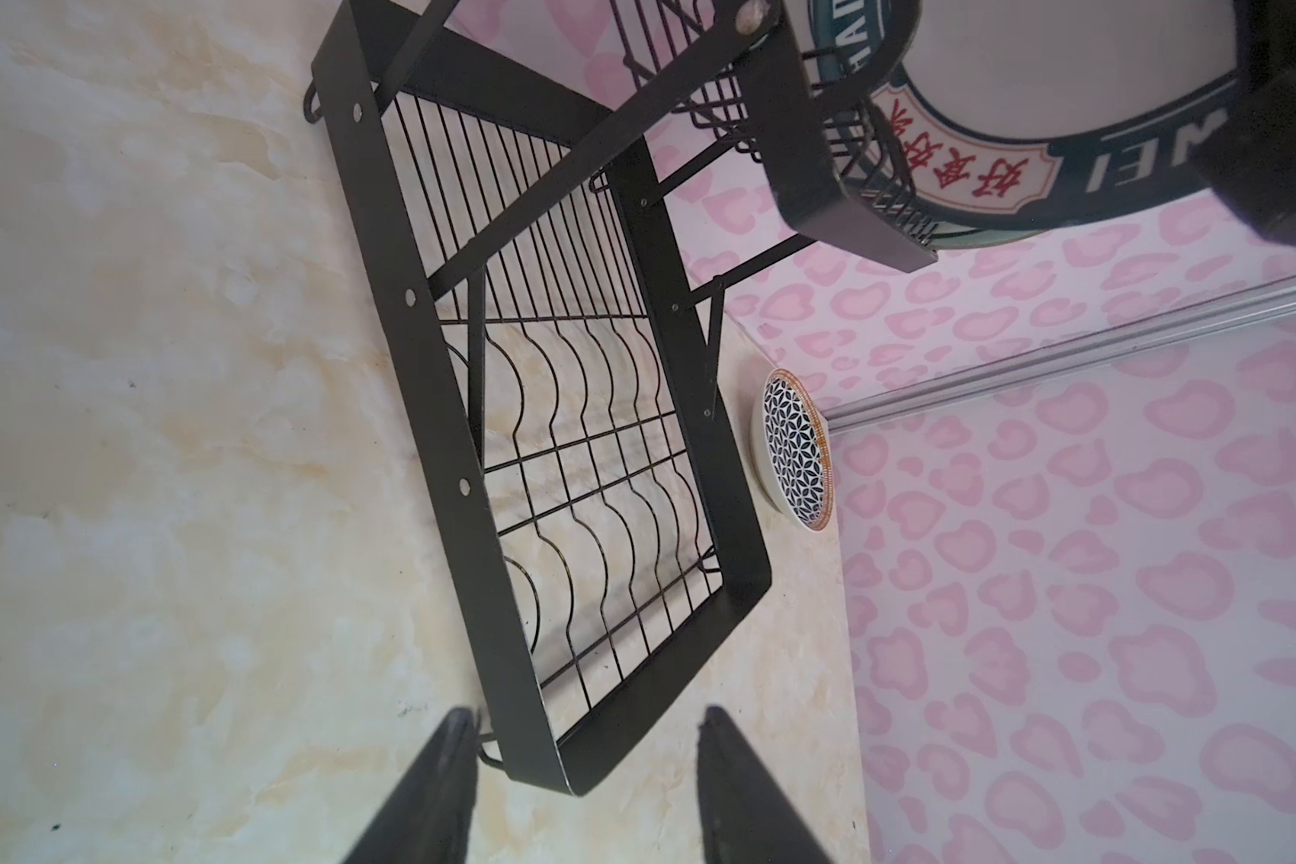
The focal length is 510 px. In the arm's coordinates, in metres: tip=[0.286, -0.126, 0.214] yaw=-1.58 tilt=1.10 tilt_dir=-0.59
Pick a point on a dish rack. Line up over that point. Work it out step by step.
Dish rack: at (426, 367)
Where the gripper would land: (250, 691)
Offset right in the image: about 0.034 m
Offset up in the image: about 0.142 m
Image right, in the arm's axes = (cos(yaw), sin(yaw)) = (cos(-1.58), sin(-1.58)) = (-0.009, -1.000)
Image up, in the arm's axes = (-sin(yaw), cos(yaw)) = (1.000, -0.009)
Move = offset right * image right + offset up * image up = 0.034 * (-0.009, -1.000) + 0.142 * (1.000, -0.009) = (0.142, -0.035) m
Target = tip + move = (0.286, -0.126) + (0.142, -0.035) = (0.428, -0.161) m
Length of the move = sqrt(0.142^2 + (-0.035)^2) = 0.146 m
Lined up to begin with (within 0.02 m)? 0.146 >= 0.02, so no
